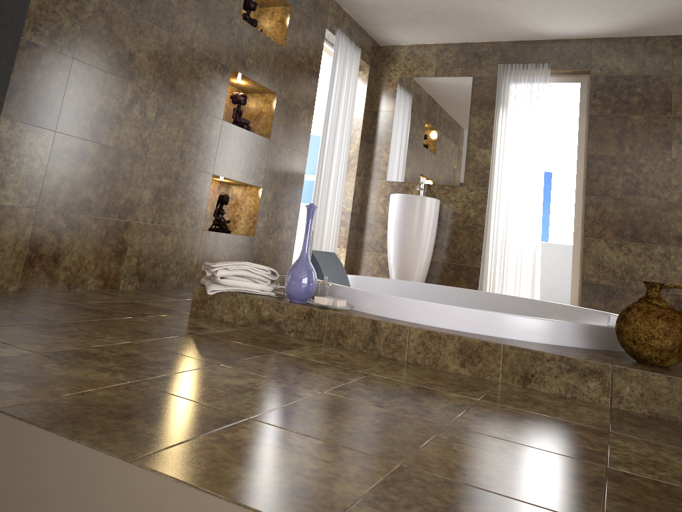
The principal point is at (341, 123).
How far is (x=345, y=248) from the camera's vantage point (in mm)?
5513

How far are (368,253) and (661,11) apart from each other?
330 cm

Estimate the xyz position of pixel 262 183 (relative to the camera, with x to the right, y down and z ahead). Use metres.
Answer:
(-0.57, 0.44, 4.19)

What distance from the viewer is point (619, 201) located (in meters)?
4.79

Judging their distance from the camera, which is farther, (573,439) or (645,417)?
(645,417)

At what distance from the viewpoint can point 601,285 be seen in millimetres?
4701

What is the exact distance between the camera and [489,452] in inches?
46.6

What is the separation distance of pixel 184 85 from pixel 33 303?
5.00 feet

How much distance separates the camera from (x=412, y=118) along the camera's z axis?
576 cm

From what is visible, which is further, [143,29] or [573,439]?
[143,29]

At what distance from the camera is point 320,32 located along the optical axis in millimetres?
4924

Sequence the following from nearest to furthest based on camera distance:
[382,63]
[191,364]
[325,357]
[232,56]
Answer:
[191,364] → [325,357] → [232,56] → [382,63]

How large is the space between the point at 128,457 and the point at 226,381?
565 millimetres

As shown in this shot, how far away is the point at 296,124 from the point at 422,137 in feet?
5.19

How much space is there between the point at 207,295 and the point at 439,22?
3606 millimetres

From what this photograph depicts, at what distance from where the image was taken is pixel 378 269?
5532mm

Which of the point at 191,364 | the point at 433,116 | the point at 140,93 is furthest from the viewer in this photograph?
the point at 433,116

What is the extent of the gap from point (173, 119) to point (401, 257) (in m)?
2.56

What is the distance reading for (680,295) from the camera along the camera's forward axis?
14.6 feet

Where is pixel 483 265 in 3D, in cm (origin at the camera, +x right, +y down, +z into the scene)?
(125, 125, 508)

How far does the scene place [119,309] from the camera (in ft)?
7.78

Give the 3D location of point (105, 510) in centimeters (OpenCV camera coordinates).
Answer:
(-31, 50, 75)

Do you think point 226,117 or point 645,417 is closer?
point 645,417
